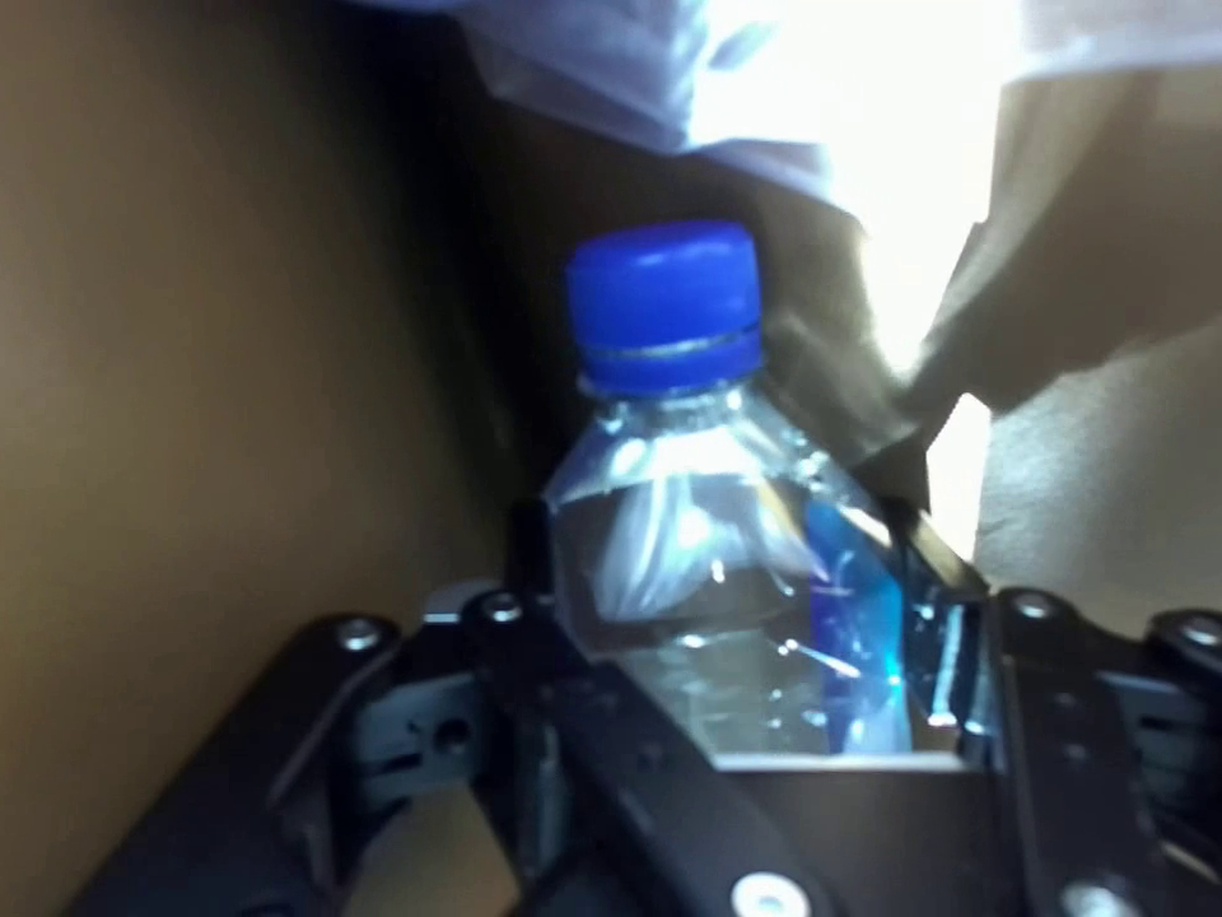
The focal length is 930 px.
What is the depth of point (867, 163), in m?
0.132
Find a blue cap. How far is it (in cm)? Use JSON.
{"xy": [662, 278], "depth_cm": 13.7}
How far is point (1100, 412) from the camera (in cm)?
14.3
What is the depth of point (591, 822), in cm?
8.6
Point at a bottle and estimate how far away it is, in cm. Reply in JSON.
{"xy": [730, 590], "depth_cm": 14.3}
